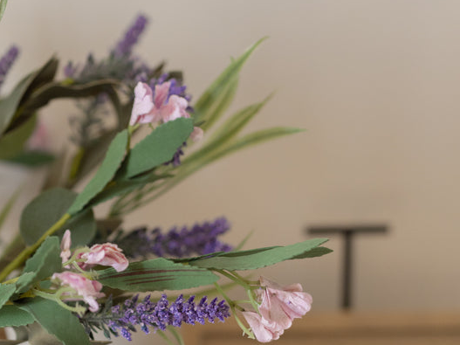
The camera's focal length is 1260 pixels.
**Relative to the pale pink flower cluster located at (83, 264), how far back does the point at (346, 83) sit?
Options: 0.266m | 0.154m**
0.266m

**Say the depth of the green leaf located at (260, 255).
Options: 0.514m | 0.360m**
0.514m

**the depth at the point at (451, 7)?
Options: 0.784m | 0.421m**
0.784m

**What is the distance between the camera and the point at (194, 17)?
Options: 0.784m | 0.366m**
0.784m

**In this picture, how far from the camera is the point at (409, 341)?
Options: 1.639m | 0.767m | 0.359m | 0.168m**
0.767m

